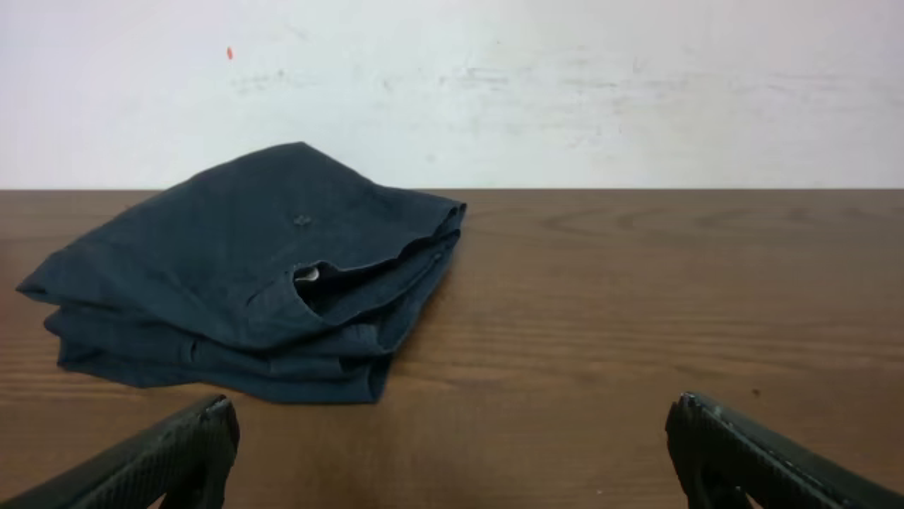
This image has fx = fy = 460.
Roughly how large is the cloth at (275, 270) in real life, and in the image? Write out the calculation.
Physical size ≈ 26.5 cm
Edges: (64, 248), (435, 288)
Apparent size = √((435 - 64)² + (288 - 248)²) = 373 px
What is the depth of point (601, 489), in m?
0.260
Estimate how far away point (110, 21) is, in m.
0.472
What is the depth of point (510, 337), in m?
0.370
